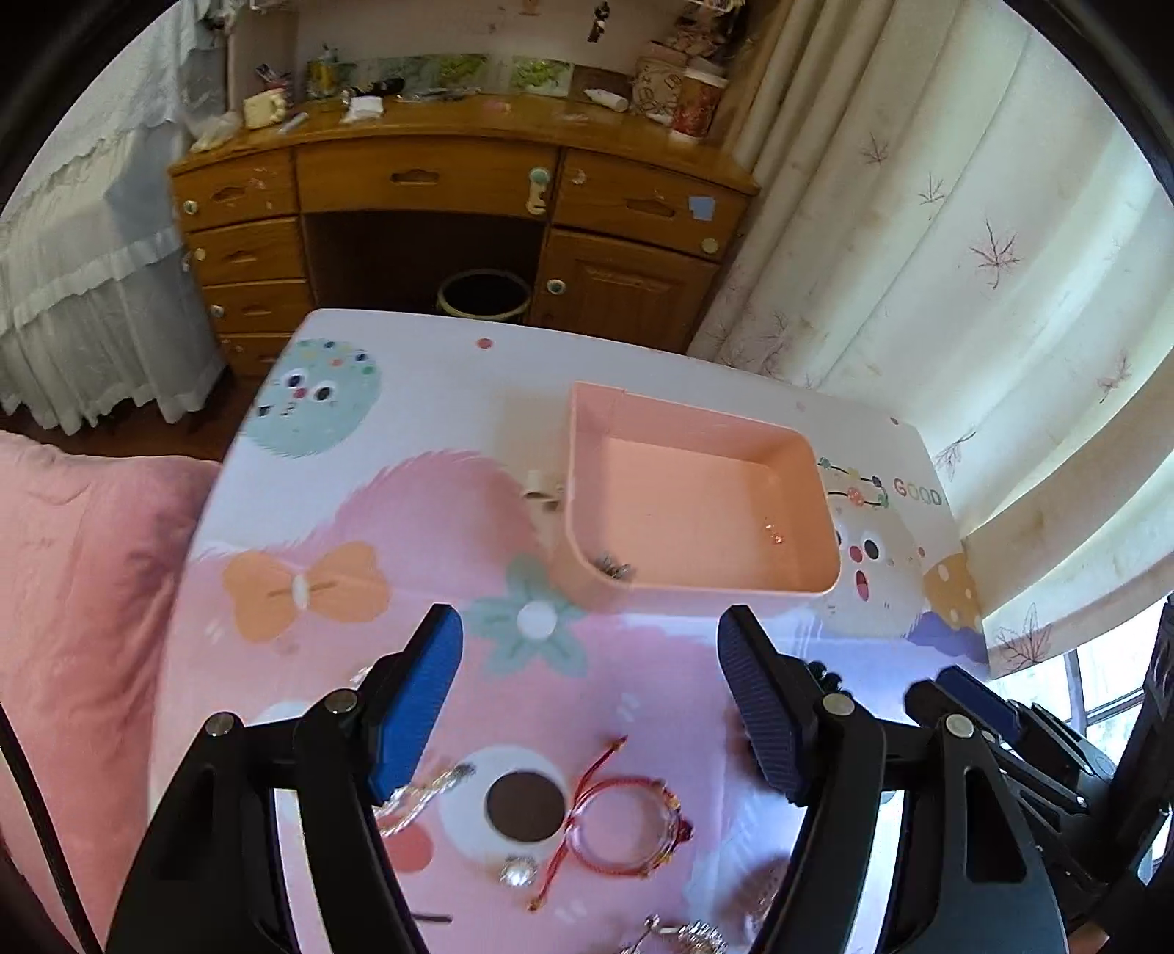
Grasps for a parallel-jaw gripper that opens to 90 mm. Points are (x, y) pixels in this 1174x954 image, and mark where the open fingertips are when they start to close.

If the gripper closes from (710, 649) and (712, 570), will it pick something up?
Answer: Yes

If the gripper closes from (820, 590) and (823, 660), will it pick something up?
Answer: No

